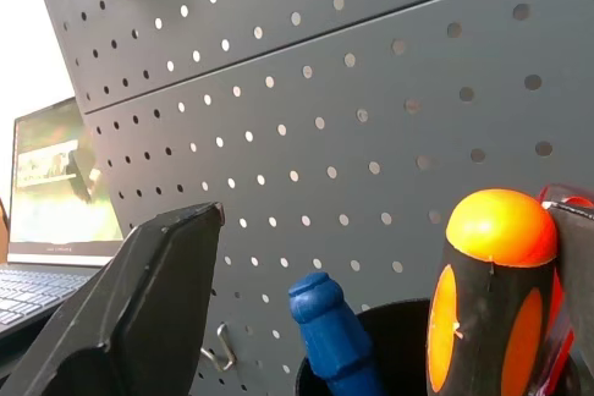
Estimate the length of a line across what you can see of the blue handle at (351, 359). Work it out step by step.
Physical size ~ 2.0 cm
Endpoints: (318, 377), (371, 350)
Apparent size = sqrt((371 - 318)**2 + (377 - 350)**2) = 59 px
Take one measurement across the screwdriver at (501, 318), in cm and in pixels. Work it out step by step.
Physical size ~ 2.4 cm
Endpoints: (432, 305), (547, 328)
Apparent size = sqrt((547 - 432)**2 + (328 - 305)**2) = 117 px
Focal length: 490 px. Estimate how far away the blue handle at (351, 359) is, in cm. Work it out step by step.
Depth = focal length * physical size / apparent size = 490 * 2.0 / 59 = 16.6 cm
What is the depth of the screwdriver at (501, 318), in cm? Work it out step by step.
Depth = focal length * physical size / apparent size = 490 * 2.4 / 117 = 10.1 cm
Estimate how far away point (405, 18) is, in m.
0.23
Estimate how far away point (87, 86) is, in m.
0.38
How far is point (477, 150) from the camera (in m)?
0.23
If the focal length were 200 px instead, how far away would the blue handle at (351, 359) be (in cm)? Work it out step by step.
Depth = focal length * physical size / apparent size = 200 * 2.0 / 59 = 6.8 cm
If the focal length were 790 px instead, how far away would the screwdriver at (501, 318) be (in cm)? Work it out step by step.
Depth = focal length * physical size / apparent size = 790 * 2.4 / 117 = 16.2 cm
